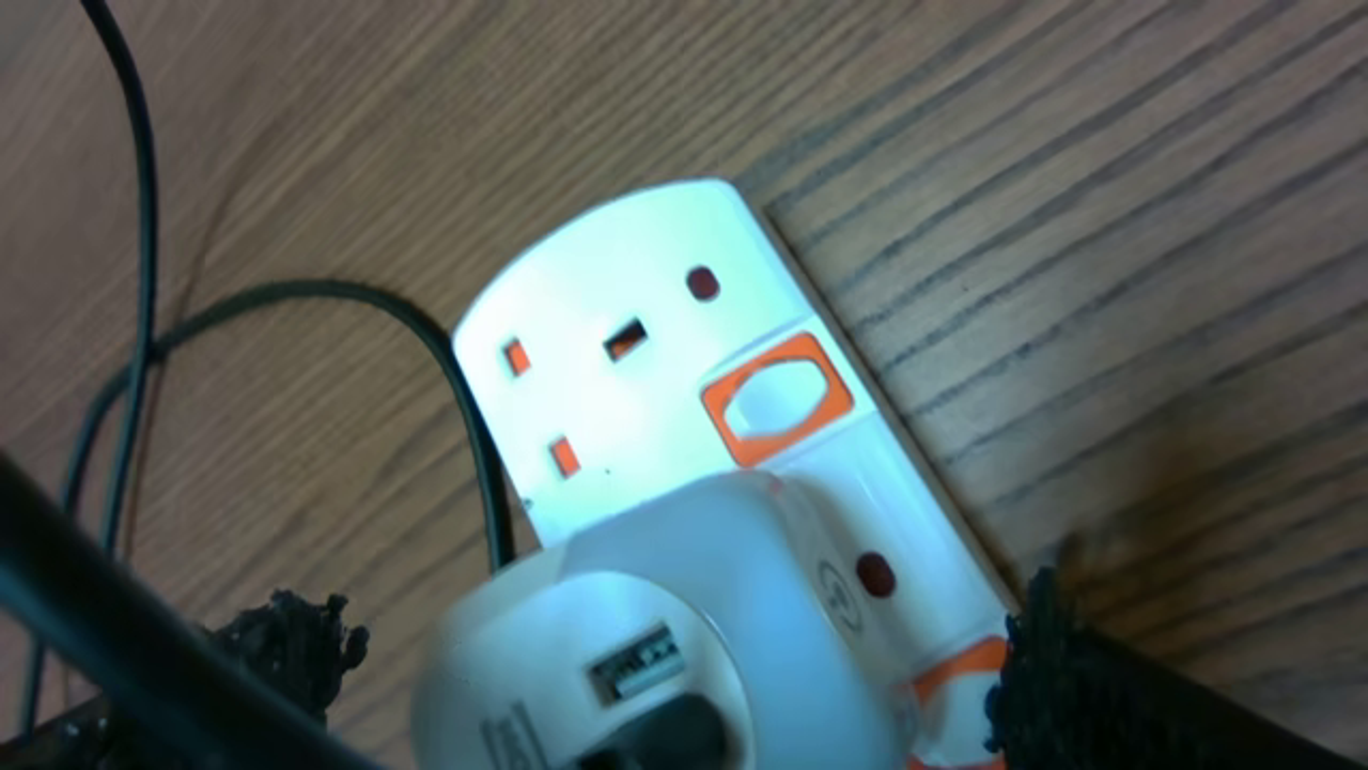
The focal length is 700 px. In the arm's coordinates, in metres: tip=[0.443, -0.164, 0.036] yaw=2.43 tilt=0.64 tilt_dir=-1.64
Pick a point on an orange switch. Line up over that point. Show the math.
Orange switch: at (772, 407)
Where the gripper would land: (676, 636)
Error right in the image ≈ 0.007 m
Error up in the image ≈ 0.031 m
Image right, in the arm's axes = (cos(yaw), sin(yaw)) = (cos(2.43), sin(2.43)) = (-0.757, 0.653)
Image up, in the arm's axes = (-sin(yaw), cos(yaw)) = (-0.653, -0.757)
Move = error right × image right + error up × image up = 0.007 × (-0.757, 0.653) + 0.031 × (-0.653, -0.757) = (-0.026, -0.019) m
Target = tip + move = (0.443, -0.164) + (-0.026, -0.019) = (0.417, -0.183) m
Length of the move = √((-0.026)² + (-0.019)²) = 0.032 m
Lined up before the move (within 0.02 m)? 0.032 ≥ 0.02, so no
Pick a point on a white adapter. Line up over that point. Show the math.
White adapter: at (620, 640)
Where the gripper would land: (676, 636)
Error right in the image ≈ -0.002 m
Error up in the image ≈ 0.002 m
Image right, in the arm's axes = (cos(yaw), sin(yaw)) = (cos(2.43), sin(2.43)) = (-0.757, 0.653)
Image up, in the arm's axes = (-sin(yaw), cos(yaw)) = (-0.653, -0.757)
Move = error right × image right + error up × image up = -0.002 × (-0.757, 0.653) + 0.002 × (-0.653, -0.757) = (0.000, -0.003) m
Target = tip + move = (0.443, -0.164) + (0.000, -0.003) = (0.443, -0.167) m
Length of the move = √(0.000² + (-0.003)²) = 0.003 m
Lined up before the move (within 0.02 m)? 0.003 < 0.02, so yes
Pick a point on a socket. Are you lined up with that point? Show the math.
Socket: at (640, 255)
Where the gripper would land: (676, 636)
Error right in the image ≈ -0.018 m
Error up in the image ≈ 0.060 m
Image right, in the arm's axes = (cos(yaw), sin(yaw)) = (cos(2.43), sin(2.43)) = (-0.757, 0.653)
Image up, in the arm's axes = (-sin(yaw), cos(yaw)) = (-0.653, -0.757)
Move = error right × image right + error up × image up = -0.018 × (-0.757, 0.653) + 0.060 × (-0.653, -0.757) = (-0.026, -0.057) m
Target = tip + move = (0.443, -0.164) + (-0.026, -0.057) = (0.417, -0.221) m
Length of the move = √((-0.026)² + (-0.057)²) = 0.063 m
Lined up (within 0.02 m)? 0.063 ≥ 0.02, so no
